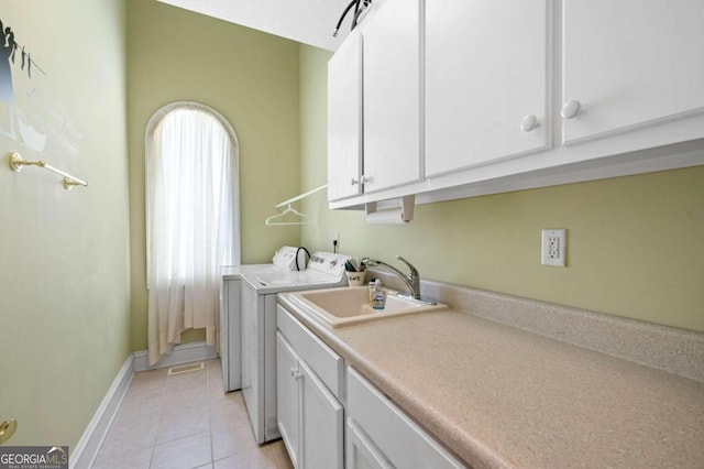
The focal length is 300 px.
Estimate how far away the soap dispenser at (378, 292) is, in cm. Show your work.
Opposite edges: (378, 278), (377, 310)
Actual size ≈ 16.5 cm
Size in the image = sqrt((378 - 377)^2 + (310 - 278)^2) = 32 px
Distance = focal length * actual size / size in the image = 300 * 16.5 / 32 = 154.7 cm
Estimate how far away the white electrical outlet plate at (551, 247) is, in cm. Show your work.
Opposite edges: (553, 228), (553, 266)
Actual size ≈ 12.0 cm
Size in the image = 266 - 228 = 38 px
Distance = focal length * actual size / size in the image = 300 * 12.0 / 38 = 94.7 cm
